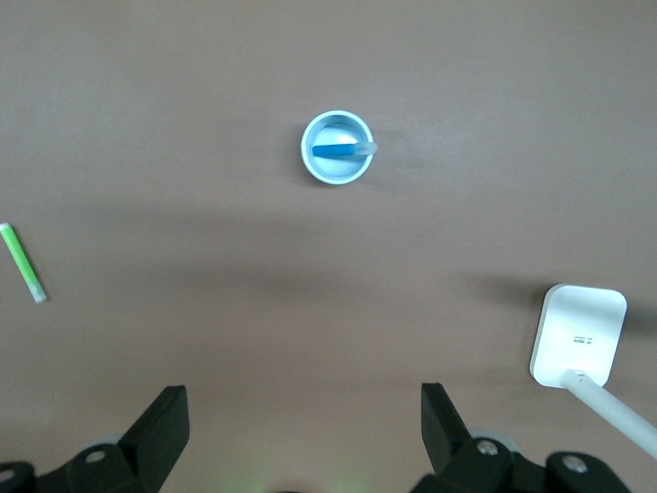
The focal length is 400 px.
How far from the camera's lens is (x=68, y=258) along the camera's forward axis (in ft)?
2.066

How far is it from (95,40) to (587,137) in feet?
2.367

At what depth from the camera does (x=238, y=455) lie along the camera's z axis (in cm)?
68.9

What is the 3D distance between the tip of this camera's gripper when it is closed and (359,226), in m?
0.453

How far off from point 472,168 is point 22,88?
67.5 centimetres

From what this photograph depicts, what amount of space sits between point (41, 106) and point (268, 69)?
34.5 centimetres

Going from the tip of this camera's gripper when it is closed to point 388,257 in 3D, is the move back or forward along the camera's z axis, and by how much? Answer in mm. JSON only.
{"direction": "forward", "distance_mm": 448}

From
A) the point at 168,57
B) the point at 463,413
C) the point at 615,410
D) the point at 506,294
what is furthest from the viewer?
the point at 463,413

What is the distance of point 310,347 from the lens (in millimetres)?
645

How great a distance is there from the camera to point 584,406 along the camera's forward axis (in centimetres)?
64.6

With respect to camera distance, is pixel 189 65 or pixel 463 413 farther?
pixel 463 413

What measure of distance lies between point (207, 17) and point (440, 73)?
0.338 metres

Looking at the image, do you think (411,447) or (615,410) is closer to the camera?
(615,410)

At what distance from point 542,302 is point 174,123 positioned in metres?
0.624

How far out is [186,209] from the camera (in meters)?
0.608

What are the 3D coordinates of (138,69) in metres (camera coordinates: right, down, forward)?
(-0.280, -0.259, 0.571)

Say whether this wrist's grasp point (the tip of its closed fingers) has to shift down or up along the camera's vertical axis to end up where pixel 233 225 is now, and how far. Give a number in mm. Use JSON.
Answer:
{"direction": "up", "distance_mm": 95}

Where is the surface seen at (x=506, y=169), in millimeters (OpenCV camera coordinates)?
(258, -115, 580)

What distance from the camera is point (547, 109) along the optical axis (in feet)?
1.844

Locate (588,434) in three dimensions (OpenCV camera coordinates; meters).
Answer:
(0.430, 0.312, 0.656)

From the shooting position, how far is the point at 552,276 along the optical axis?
1.994 ft

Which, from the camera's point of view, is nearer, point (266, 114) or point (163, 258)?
point (266, 114)

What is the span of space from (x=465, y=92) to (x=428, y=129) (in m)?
0.072

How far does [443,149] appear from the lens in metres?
0.578

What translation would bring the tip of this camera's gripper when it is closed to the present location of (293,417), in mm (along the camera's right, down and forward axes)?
(-53, 227, 506)

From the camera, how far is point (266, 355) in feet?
2.134

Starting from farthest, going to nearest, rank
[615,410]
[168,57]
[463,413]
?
[463,413], [168,57], [615,410]
